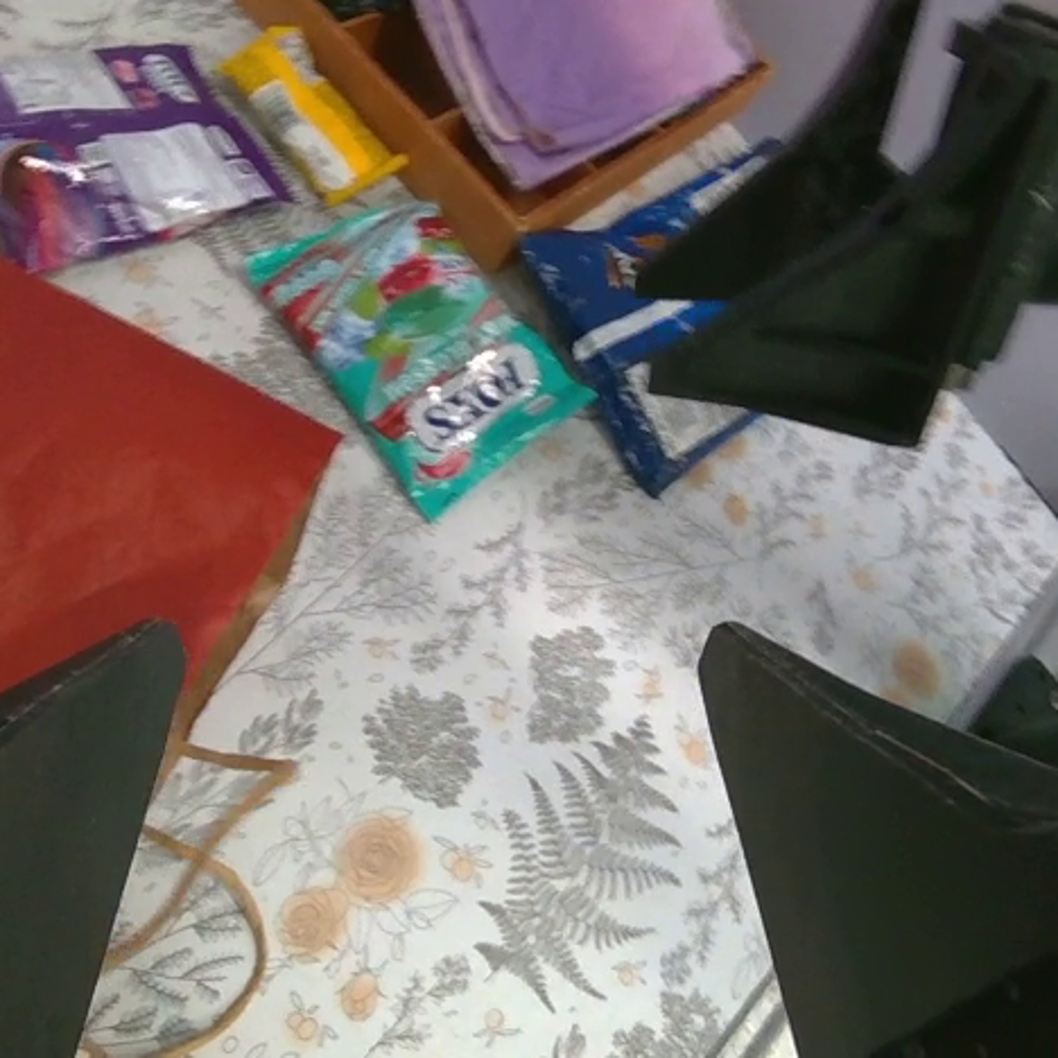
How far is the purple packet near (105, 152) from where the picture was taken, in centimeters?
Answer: 47.0
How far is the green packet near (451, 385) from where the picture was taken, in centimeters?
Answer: 50.1
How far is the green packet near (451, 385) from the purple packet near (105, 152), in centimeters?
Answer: 22.5
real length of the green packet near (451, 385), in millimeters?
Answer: 171
